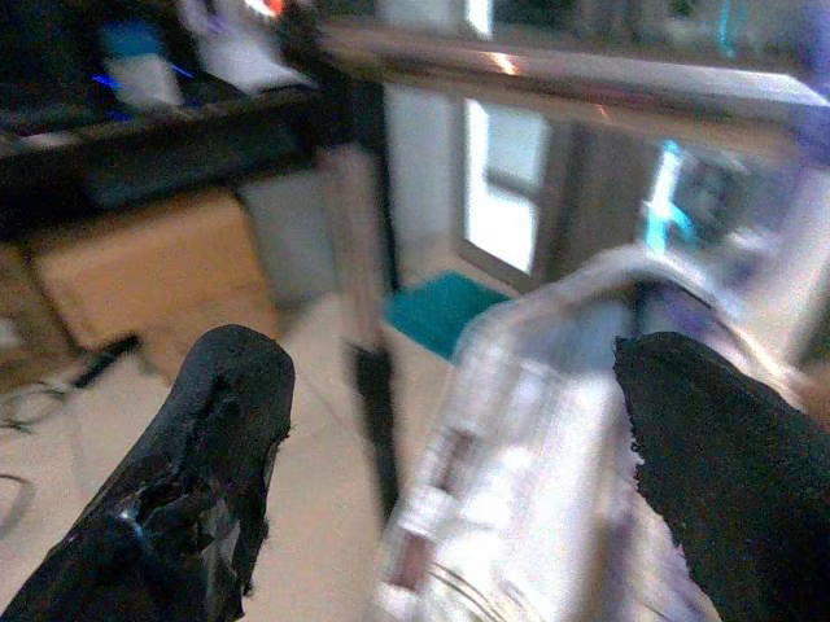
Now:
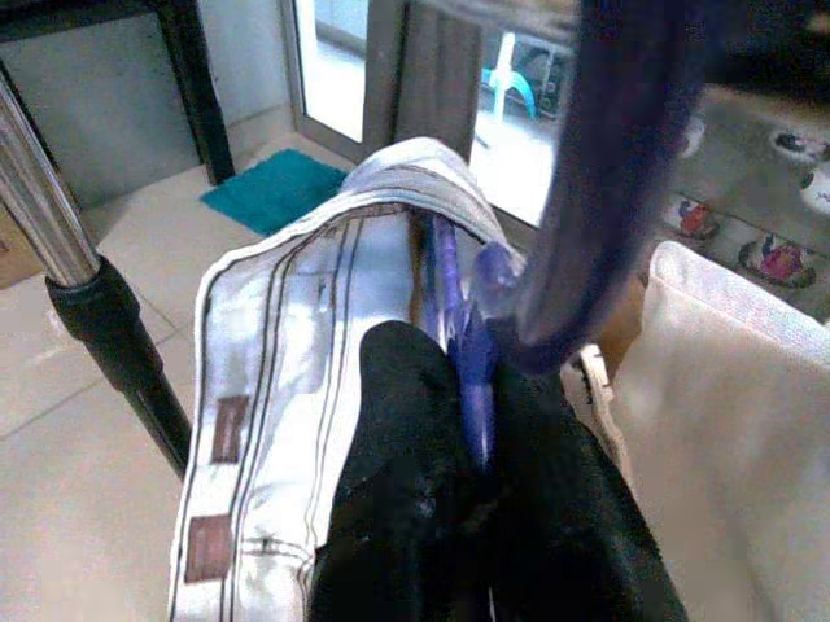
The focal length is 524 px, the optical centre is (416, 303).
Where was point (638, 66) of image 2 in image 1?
moved
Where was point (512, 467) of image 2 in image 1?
on the gripper
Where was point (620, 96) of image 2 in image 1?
moved
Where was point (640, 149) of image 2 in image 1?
moved
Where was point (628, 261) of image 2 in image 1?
moved
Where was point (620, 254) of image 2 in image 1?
moved
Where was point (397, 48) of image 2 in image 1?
[565, 187]
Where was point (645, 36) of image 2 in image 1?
moved
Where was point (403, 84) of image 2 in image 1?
[569, 218]
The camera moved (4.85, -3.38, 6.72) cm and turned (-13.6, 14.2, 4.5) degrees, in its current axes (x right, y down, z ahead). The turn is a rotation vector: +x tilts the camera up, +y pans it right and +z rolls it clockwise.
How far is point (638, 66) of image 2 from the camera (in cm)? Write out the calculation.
Same point in image 1: it moved, so can't triangulate
Depth ≈ 5.8 cm
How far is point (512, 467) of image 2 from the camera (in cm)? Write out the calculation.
Same point in image 1: it moves with the camera, so can't triangulate
Depth ≈ 6.3 cm
